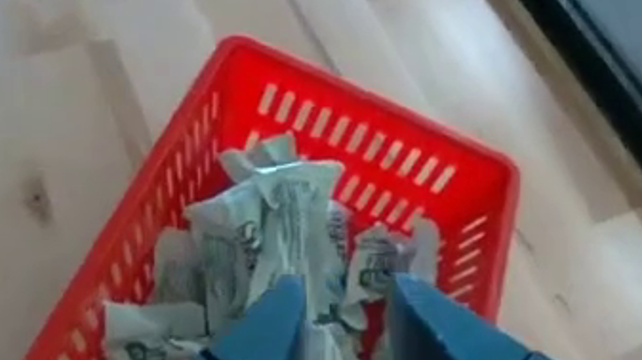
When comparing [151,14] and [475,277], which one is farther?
[151,14]

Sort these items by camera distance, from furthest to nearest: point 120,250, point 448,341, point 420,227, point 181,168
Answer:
1. point 420,227
2. point 181,168
3. point 120,250
4. point 448,341

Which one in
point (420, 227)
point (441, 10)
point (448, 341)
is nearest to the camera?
point (448, 341)

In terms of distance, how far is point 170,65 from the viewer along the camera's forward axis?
10.66 inches

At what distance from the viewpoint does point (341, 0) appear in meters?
0.323

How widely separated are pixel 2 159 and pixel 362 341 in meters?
0.148

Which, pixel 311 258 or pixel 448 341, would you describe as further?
pixel 311 258

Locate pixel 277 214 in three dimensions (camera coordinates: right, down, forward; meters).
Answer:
(-0.013, 0.010, 0.185)

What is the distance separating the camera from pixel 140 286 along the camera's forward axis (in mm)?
192

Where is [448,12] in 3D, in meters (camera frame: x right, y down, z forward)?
(0.069, -0.091, 0.341)

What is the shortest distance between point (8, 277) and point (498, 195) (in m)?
0.170

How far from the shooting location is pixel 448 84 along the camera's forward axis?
0.313 m

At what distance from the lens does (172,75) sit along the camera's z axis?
0.269 m

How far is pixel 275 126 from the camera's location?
0.232 metres

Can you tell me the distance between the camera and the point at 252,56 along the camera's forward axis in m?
0.213

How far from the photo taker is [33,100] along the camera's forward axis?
9.59 inches

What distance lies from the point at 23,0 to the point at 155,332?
16.9 cm

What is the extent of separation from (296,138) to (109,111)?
0.080m

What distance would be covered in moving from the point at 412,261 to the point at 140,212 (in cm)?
9.7

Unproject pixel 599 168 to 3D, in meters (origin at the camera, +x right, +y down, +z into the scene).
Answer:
(0.138, -0.006, 0.311)

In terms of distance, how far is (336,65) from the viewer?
29.8cm

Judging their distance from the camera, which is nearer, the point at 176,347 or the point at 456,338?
the point at 456,338

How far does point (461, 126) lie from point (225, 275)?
0.155 m
